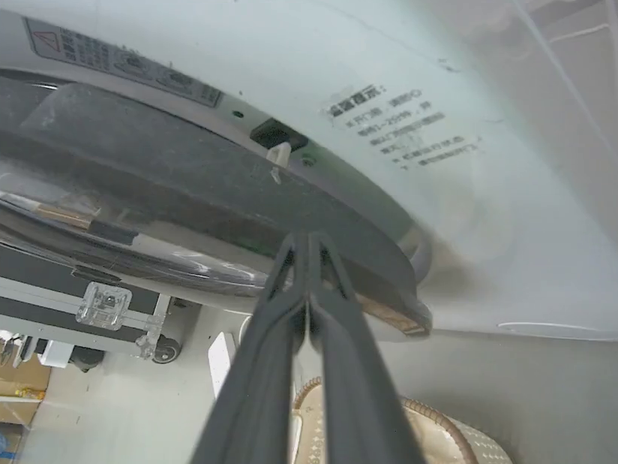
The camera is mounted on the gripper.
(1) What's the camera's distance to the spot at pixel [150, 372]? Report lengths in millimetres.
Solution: ~1440 mm.
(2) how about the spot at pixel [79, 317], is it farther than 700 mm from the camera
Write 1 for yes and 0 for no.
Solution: 1
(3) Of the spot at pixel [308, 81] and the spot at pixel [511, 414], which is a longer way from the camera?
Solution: The spot at pixel [511, 414].
